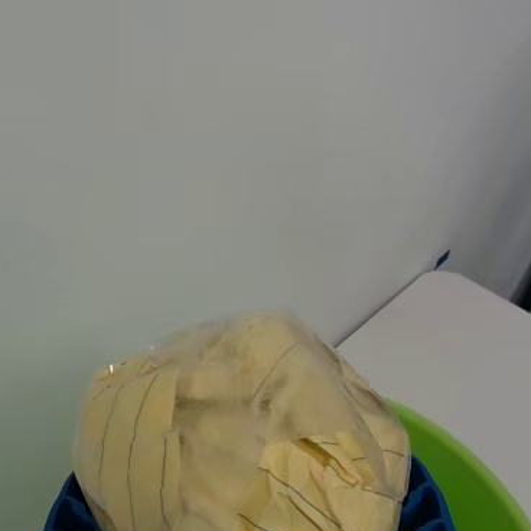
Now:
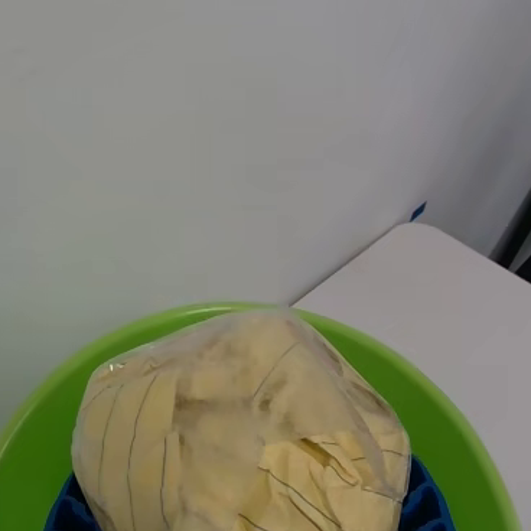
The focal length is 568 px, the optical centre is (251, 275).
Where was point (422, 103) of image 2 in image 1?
[444, 160]
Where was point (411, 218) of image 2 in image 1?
[437, 266]
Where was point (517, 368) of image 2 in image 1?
out of view
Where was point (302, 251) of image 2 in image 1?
[331, 305]
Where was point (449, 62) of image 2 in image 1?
[469, 121]
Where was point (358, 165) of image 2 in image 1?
[384, 221]
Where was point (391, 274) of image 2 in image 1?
[418, 324]
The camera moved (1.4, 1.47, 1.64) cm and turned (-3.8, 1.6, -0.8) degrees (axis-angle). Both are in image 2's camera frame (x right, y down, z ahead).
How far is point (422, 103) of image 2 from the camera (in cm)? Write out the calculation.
Match in image 1: (444, 160)
Lens distortion: small
With the camera's turn undone = (444, 160) rotated by (3.8, -1.6, 0.8) degrees = (431, 124)
Shift in y = 124 - 103 = 21 px
Pixels from centre = 124 - 275 = -151 px
Depth = (focal length · move down - pixels from centre · move ahead) / shift = (568 · 1.47 - (-151) · 1.64) / 21 = (834.96 - (-247.64)) / 21 = 1082.6 / 21 = 51.6 cm
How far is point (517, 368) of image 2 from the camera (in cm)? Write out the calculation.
Match in image 1: out of view, so can't triangulate
Depth by eye ≈ 51.8 cm
